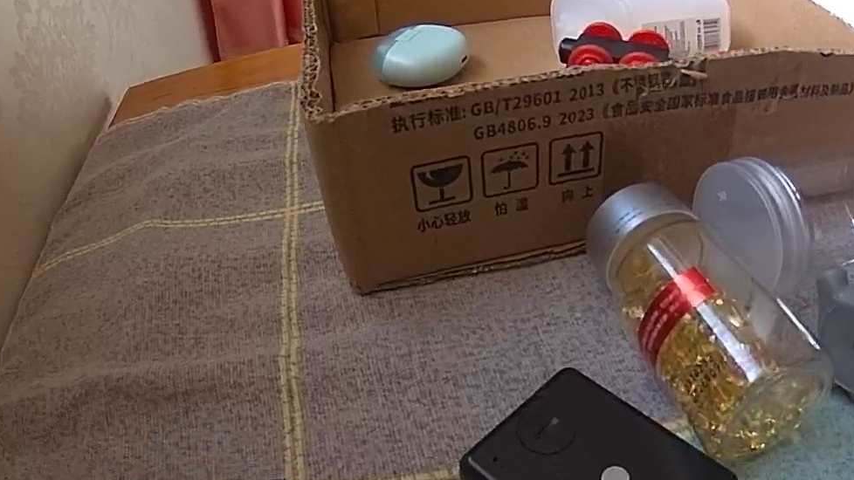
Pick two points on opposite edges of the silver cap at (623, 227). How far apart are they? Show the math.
Actual size ≈ 3.6 cm
Edge pixels: (588, 253), (671, 193)
Size in pixels = √((671 − 588)² + (253 − 193)²) = 102 px
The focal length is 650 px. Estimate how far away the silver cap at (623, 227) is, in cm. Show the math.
Distance = focal length × actual size / size in pixels = 650 × 3.6 / 102 = 22.9 cm
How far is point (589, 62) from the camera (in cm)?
25.5
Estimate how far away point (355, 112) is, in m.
0.18
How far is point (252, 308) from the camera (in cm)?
23.7
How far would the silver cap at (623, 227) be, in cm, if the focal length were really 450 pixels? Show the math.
Distance = focal length × actual size / size in pixels = 450 × 3.6 / 102 = 15.9 cm
